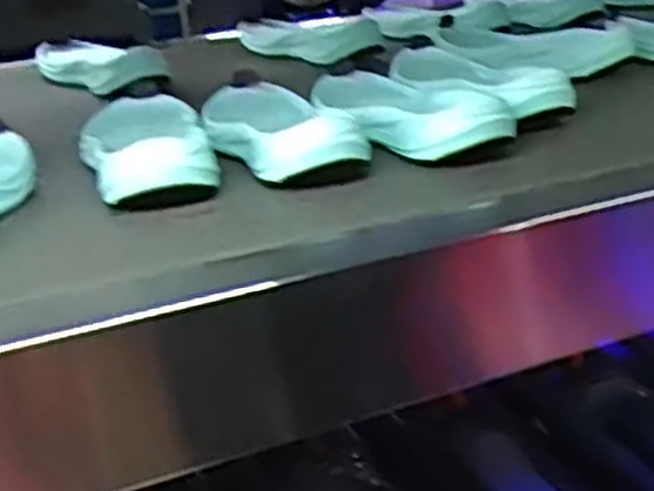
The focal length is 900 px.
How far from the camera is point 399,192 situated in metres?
0.622

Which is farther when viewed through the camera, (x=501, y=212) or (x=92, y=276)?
(x=501, y=212)

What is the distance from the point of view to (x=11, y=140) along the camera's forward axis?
0.650m

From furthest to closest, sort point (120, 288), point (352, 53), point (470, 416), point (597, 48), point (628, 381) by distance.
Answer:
point (628, 381), point (470, 416), point (352, 53), point (597, 48), point (120, 288)

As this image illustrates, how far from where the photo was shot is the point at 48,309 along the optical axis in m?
0.531

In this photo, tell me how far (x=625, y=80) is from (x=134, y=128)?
449 mm

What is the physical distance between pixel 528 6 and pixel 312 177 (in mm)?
531

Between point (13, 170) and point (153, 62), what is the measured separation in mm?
332

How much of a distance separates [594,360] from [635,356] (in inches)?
2.35

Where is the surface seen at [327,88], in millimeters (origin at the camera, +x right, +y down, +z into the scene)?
(0, -130, 746)

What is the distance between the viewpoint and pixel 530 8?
1023 millimetres

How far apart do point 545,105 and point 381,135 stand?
0.129 metres

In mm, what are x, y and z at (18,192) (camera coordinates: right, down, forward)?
(-204, -35, 599)

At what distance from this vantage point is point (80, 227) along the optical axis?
22.83 inches

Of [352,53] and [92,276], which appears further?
[352,53]

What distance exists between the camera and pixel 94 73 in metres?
0.894

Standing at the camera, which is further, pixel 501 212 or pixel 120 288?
pixel 501 212

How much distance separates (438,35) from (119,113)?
0.398 metres

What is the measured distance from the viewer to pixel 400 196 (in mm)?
624

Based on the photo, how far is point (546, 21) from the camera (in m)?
1.038

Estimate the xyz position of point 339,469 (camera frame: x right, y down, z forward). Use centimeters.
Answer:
(1.5, 26.5, 106.1)

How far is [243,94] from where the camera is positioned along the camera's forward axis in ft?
2.390

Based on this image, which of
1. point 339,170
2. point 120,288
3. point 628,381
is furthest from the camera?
point 628,381
